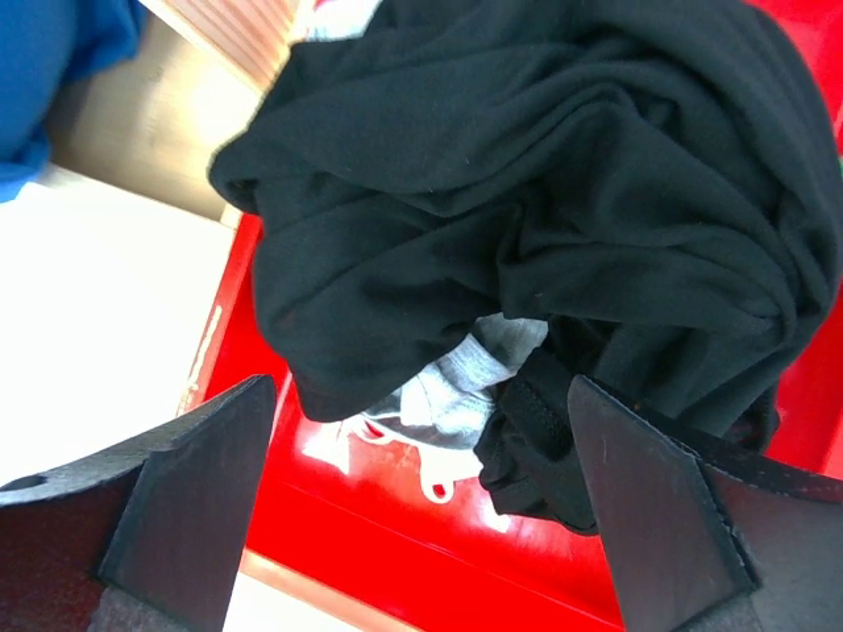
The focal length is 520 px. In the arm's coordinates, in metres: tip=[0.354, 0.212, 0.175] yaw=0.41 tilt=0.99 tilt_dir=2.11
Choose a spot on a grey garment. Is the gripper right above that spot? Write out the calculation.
Grey garment: at (443, 407)
Spot straight below the gripper: (458, 384)
Gap right in the image ≈ -0.008 m
Gap up in the image ≈ -0.011 m
Image right, in the arm's axes = (cos(yaw), sin(yaw)) = (cos(0.41), sin(0.41)) = (0.917, 0.399)
Image up, in the arm's axes = (-sin(yaw), cos(yaw)) = (-0.399, 0.917)
Move = gap right * image right + gap up * image up = -0.008 * (0.917, 0.399) + (-0.011) * (-0.399, 0.917) = (-0.003, -0.013) m
Target = tip + move = (0.354, 0.212) + (-0.003, -0.013) = (0.351, 0.199) m
Distance to move = sqrt((-0.003)^2 + (-0.013)^2) = 0.013 m
Lined up (within 0.02 m)? 0.013 < 0.02, so yes
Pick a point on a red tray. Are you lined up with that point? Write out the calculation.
Red tray: at (347, 519)
Spot straight below the gripper: (458, 384)
Gap right in the image ≈ -0.079 m
Gap up in the image ≈ -0.081 m
Image right, in the arm's axes = (cos(yaw), sin(yaw)) = (cos(0.41), sin(0.41)) = (0.917, 0.399)
Image up, in the arm's axes = (-sin(yaw), cos(yaw)) = (-0.399, 0.917)
Move = gap right * image right + gap up * image up = -0.079 * (0.917, 0.399) + (-0.081) * (-0.399, 0.917) = (-0.040, -0.106) m
Target = tip + move = (0.354, 0.212) + (-0.040, -0.106) = (0.314, 0.106) m
Distance to move = sqrt((-0.040)^2 + (-0.106)^2) = 0.113 m
Lined up (within 0.02 m)? 0.113 >= 0.02, so no
